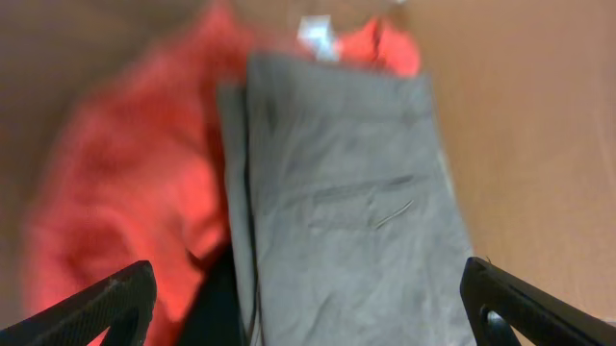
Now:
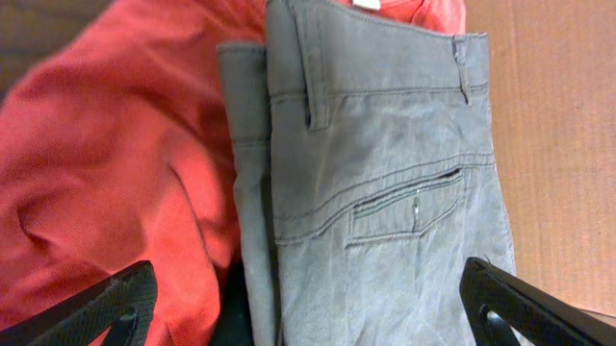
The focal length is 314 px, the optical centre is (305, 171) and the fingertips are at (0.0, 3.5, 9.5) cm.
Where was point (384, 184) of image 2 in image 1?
[339, 182]
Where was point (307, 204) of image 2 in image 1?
[274, 185]
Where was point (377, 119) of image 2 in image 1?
[330, 135]
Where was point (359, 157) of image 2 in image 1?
[315, 159]
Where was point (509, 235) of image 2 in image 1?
[466, 239]
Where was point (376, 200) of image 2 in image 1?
[333, 193]
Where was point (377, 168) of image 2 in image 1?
[332, 169]
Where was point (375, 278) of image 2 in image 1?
[337, 256]
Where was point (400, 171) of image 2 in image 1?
[353, 174]
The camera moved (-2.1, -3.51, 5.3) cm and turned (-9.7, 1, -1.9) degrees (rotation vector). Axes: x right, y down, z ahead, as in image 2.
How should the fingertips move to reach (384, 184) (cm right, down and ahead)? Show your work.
Same point in image 1: (339, 182)
Lens distortion: small
With the camera's turn undone = (339, 182) rotated by (9.7, -1, 1.9) degrees = (334, 130)
Shift in y = 130 - 184 = -54 px
Pixels from centre = 130 - 171 = -41 px
Depth = (focal length · move down - pixels from centre · move ahead) / shift = (314 · (-3.51) - (-41) · 5.3) / (-54) = (-1102.14 - (-217.3)) / (-54) = -884.84 / (-54) = 16.4 cm
Right of the camera = (x - centre x) · depth / focal length = (384 - 305) · 16.4 / 314 = 4.1 cm
Down from the camera = (y - centre y) · depth / focal length = (184 - 171) · 16.4 / 314 = 0.7 cm
From the fingertips = (right, down, depth) - fingertips = (4.1, 0.7, 16.4) - (0.0, 3.5, 9.5) = (4.1, -2.8, 6.9) cm
Is that point where the fingertips would close? no
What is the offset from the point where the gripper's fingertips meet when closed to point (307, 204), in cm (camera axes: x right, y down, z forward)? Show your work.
Same point in image 1: (274, 185)
Lens distortion: small
With the camera's turn undone = (274, 185) rotated by (9.7, -1, 1.9) degrees = (269, 130)
Shift in y = 130 - 204 = -74 px
Pixels from centre = 130 - 171 = -41 px
Depth = (focal length · move down - pixels from centre · move ahead) / shift = (314 · (-3.51) - (-41) · 5.3) / (-74) = (-1102.14 - (-217.3)) / (-74) = -884.84 / (-74) = 12.0 cm
Right of the camera = (x - centre x) · depth / focal length = (307 - 305) · 12.0 / 314 = 0.1 cm
Down from the camera = (y - centre y) · depth / focal length = (204 - 171) · 12.0 / 314 = 1.3 cm
From the fingertips = (right, down, depth) - fingertips = (0.1, 1.3, 12.0) - (0.0, 3.5, 9.5) = (0.1, -2.2, 2.5) cm
Is that point where the fingertips would close? no
